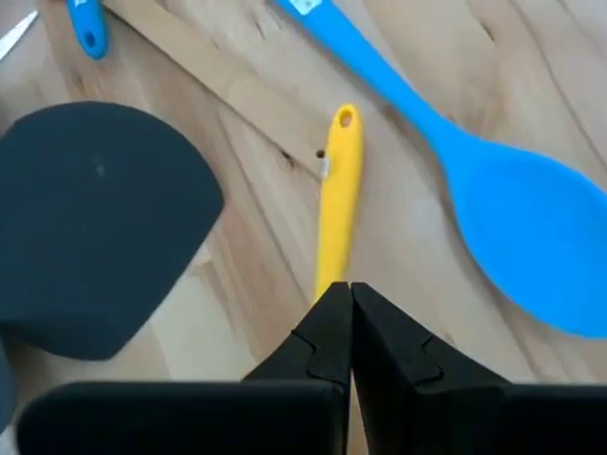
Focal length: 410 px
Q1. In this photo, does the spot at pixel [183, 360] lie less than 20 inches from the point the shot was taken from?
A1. yep

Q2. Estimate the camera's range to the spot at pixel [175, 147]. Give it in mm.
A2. 209 millimetres

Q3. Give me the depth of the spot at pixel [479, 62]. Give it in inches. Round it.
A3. 8 inches

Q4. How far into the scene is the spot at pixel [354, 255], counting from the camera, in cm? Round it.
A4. 20 centimetres

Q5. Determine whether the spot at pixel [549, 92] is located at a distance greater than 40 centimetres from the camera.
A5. nope

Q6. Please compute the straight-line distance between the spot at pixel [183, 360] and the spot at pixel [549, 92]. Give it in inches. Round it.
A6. 9 inches

